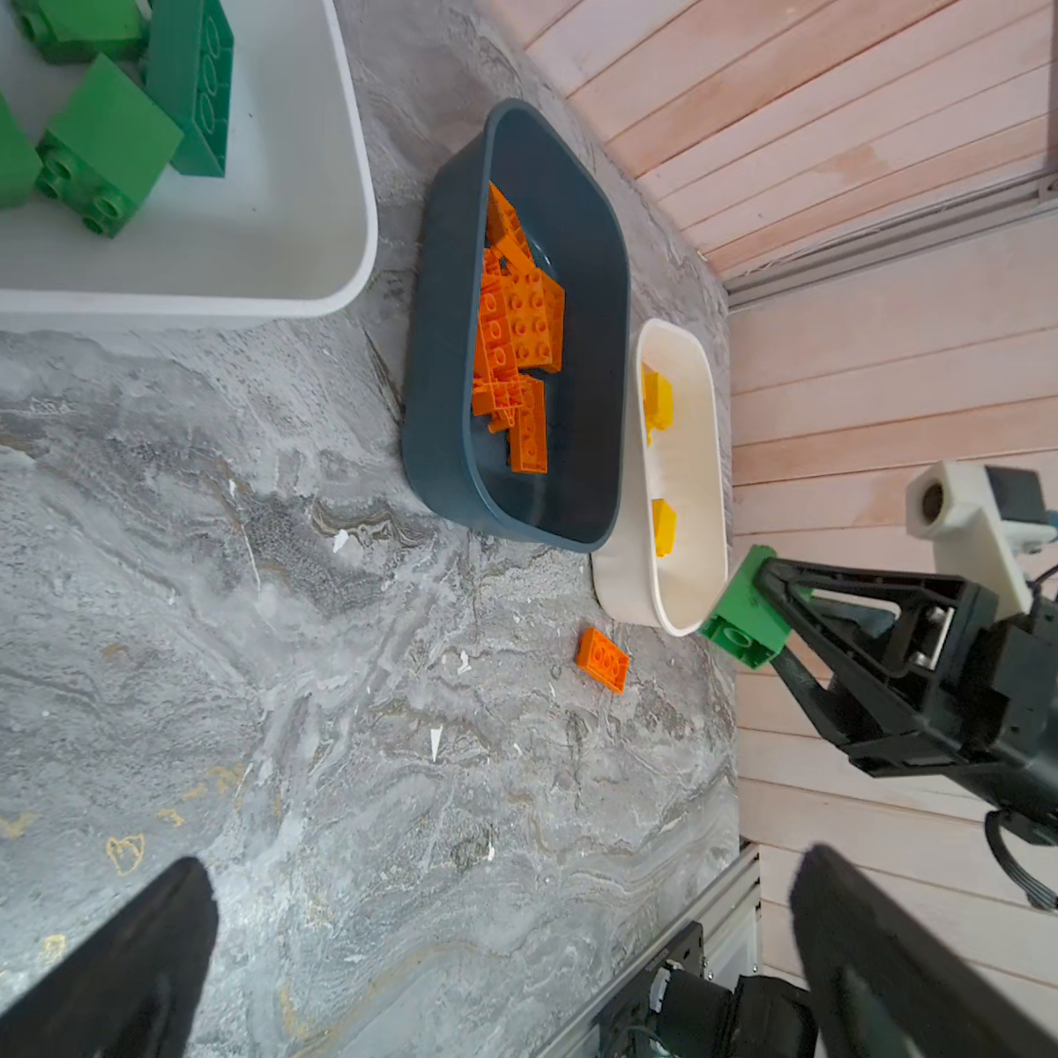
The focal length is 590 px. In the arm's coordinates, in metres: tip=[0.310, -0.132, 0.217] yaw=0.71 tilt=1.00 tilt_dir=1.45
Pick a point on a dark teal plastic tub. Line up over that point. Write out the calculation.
Dark teal plastic tub: pixel (556, 509)
Going straight down, the gripper lands at: (79, 742)
Error right in the image ≈ 0.281 m
Error up in the image ≈ 0.123 m
Image right, in the arm's axes = (cos(yaw), sin(yaw)) = (cos(0.71), sin(0.71)) = (0.758, 0.652)
Image up, in the arm's axes = (-sin(yaw), cos(yaw)) = (-0.652, 0.758)
Move = error right × image right + error up × image up = 0.281 × (0.758, 0.652) + 0.123 × (-0.652, 0.758) = (0.133, 0.276) m
New position = tip + move = (0.310, -0.132) + (0.133, 0.276) = (0.443, 0.144) m
Length of the move = √(0.133² + 0.276²) = 0.306 m
Already lined up (within 0.02 m)? 0.306 ≥ 0.02, so no
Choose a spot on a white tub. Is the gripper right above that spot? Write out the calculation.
White tub: pixel (651, 589)
Going straight down, the gripper lands at: (79, 742)
Error right in the image ≈ 0.358 m
Error up in the image ≈ 0.070 m
Image right, in the arm's axes = (cos(yaw), sin(yaw)) = (cos(0.71), sin(0.71)) = (0.758, 0.652)
Image up, in the arm's axes = (-sin(yaw), cos(yaw)) = (-0.652, 0.758)
Move = error right × image right + error up × image up = 0.358 × (0.758, 0.652) + 0.070 × (-0.652, 0.758) = (0.226, 0.286) m
New position = tip + move = (0.310, -0.132) + (0.226, 0.286) = (0.536, 0.154) m
Length of the move = √(0.226² + 0.286²) = 0.365 m
Lined up (within 0.02 m)? 0.365 ≥ 0.02, so no
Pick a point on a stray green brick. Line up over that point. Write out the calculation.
Stray green brick: pixel (109, 141)
Going straight down, the gripper lands at: (79, 742)
Error right in the image ≈ -0.019 m (measured parallel to the ground, though from here the point appears right of the landing spot)
Error up in the image ≈ 0.202 m
Image right, in the arm's axes = (cos(yaw), sin(yaw)) = (cos(0.71), sin(0.71)) = (0.758, 0.652)
Image up, in the arm's axes = (-sin(yaw), cos(yaw)) = (-0.652, 0.758)
Move = error right × image right + error up × image up = -0.019 × (0.758, 0.652) + 0.202 × (-0.652, 0.758) = (-0.146, 0.141) m
New position = tip + move = (0.310, -0.132) + (-0.146, 0.141) = (0.164, 0.009) m
Length of the move = √((-0.146)² + 0.141²) = 0.203 m
Already lined up (within 0.02 m)? 0.203 ≥ 0.02, so no
